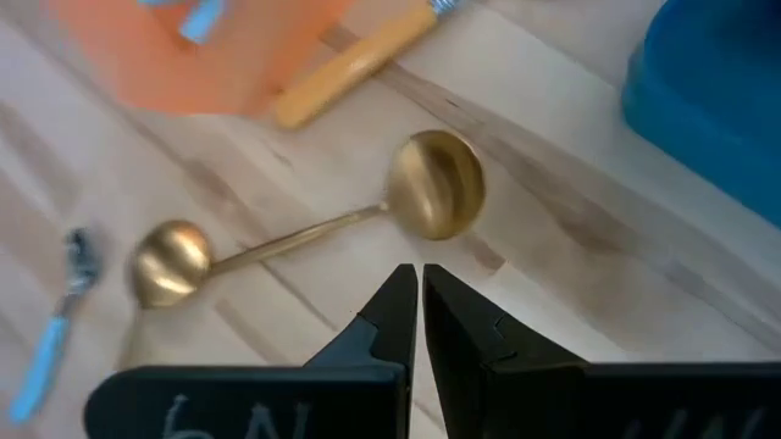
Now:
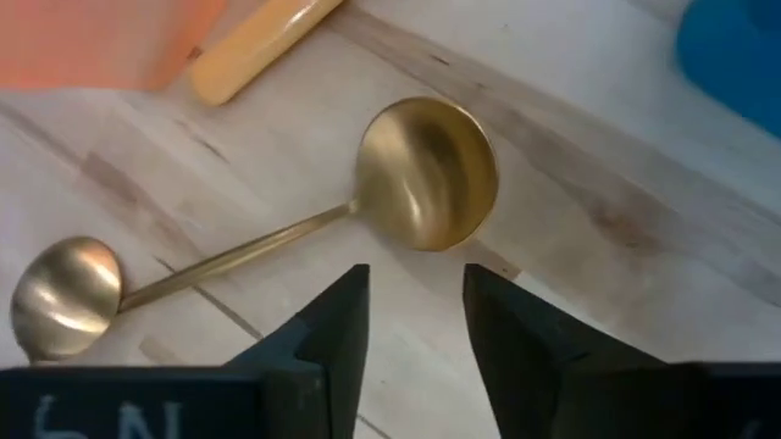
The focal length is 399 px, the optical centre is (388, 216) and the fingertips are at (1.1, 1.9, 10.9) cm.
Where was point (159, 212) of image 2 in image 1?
[240, 204]
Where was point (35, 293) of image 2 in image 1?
[143, 261]
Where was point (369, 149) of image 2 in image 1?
[398, 166]
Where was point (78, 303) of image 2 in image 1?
[173, 271]
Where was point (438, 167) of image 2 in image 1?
[446, 180]
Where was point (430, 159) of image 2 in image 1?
[440, 175]
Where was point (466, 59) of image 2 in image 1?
[471, 103]
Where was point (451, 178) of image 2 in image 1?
[454, 188]
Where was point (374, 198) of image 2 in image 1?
[399, 201]
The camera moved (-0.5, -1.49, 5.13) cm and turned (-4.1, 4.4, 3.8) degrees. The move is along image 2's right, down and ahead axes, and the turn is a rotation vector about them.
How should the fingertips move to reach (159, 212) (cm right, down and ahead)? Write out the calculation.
Same point in image 1: (240, 204)
Lens distortion: small
With the camera's turn undone = (240, 204) rotated by (4.1, -4.4, -3.8) degrees = (202, 186)
Parallax in x = 202 - 159 = 43 px
Pixels from centre = 202 - 388 = -186 px
Depth = (focal length × move right - pixels from centre × move ahead) / parallax = (399 × (-0.5) - (-186) × 5.13) / 43 = (-199.5 - (-954.18)) / 43 = 754.68 / 43 = 17.6 cm
Right of the camera = (x - centre x) × depth / focal length = (159 - 388) × 17.6 / 399 = -10.1 cm
Down from the camera = (y - centre y) × depth / focal length = (212 - 216) × 17.6 / 399 = -0.2 cm
From the fingertips = (right, down, depth) - fingertips = (-10.1, -0.2, 17.6) - (1.1, 1.9, 10.9) = (-11.2, -2.1, 6.7) cm
Is that point where the fingertips would close? no
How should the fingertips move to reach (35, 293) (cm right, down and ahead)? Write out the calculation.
Same point in image 1: (143, 261)
Lens distortion: small
With the camera's turn undone = (143, 261) rotated by (4.1, -4.4, -3.8) degrees = (103, 252)
Parallax in x = 103 - 35 = 68 px
Pixels from centre = 103 - 388 = -285 px
Depth = (focal length × move right - pixels from centre × move ahead) / parallax = (399 × (-0.5) - (-285) × 5.13) / 68 = (-199.5 - (-1462.05)) / 68 = 1262.55 / 68 = 18.6 cm
Right of the camera ≈ -16.7 cm
Down from the camera ≈ 3.6 cm
From the fingertips = (right, down, depth) - fingertips = (-16.7, 3.6, 18.6) - (1.1, 1.9, 10.9) = (-17.8, 1.7, 7.7) cm
Is that point where the fingertips would close? no
